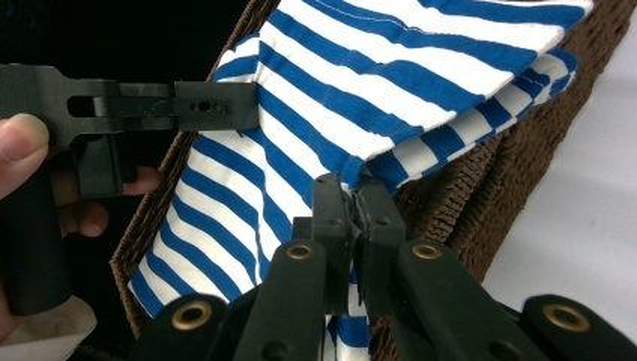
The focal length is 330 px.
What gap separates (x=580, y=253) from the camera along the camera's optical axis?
7.55 inches

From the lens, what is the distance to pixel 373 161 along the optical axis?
0.115 meters

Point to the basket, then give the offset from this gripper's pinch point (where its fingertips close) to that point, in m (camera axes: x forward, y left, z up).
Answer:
[464,196], offset (0.036, -0.058, -0.001)

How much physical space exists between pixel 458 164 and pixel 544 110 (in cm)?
8.2

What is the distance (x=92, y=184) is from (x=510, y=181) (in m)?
0.210

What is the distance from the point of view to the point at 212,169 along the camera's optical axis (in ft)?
0.569

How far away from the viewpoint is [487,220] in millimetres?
187

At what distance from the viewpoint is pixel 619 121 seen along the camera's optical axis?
0.657ft

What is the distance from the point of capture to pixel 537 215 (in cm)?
21.1

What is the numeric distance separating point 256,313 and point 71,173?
0.156 m

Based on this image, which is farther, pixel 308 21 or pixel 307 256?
pixel 308 21

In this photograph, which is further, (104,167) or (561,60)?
(104,167)

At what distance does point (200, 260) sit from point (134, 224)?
178 mm

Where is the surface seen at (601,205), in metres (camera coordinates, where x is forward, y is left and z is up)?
(0.193, -0.169, -0.015)

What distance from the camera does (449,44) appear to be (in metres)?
0.109

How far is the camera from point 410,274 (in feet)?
0.209

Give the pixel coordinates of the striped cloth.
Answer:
(353, 83)

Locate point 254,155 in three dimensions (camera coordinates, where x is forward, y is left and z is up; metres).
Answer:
(0.165, 0.032, 0.012)

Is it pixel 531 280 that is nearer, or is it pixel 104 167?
pixel 104 167
